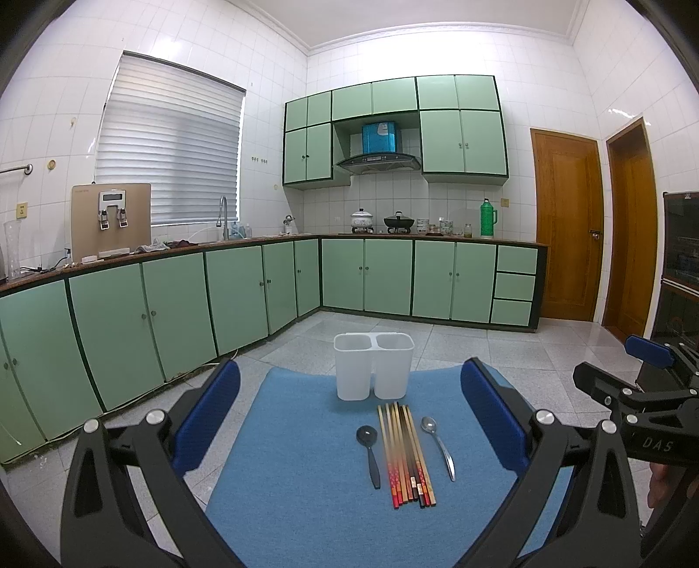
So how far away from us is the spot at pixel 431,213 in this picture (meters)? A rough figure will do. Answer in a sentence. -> The camera is separated from the spot at pixel 431,213 by 2.71 m.
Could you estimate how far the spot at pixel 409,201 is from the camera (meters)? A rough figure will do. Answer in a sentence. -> In this image, the depth of the spot at pixel 409,201 is roughly 2.78 m.
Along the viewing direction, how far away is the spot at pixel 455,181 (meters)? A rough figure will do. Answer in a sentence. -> Along the camera's viewing axis, the spot at pixel 455,181 is 2.42 m out.
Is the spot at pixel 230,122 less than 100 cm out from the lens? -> nope
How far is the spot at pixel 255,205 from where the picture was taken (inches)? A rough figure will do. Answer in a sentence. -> The depth of the spot at pixel 255,205 is 99 in.
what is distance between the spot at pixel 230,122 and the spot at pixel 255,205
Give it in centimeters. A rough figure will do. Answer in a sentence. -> Measured in 3D, the distance from the spot at pixel 230,122 to the spot at pixel 255,205 is 91 cm.
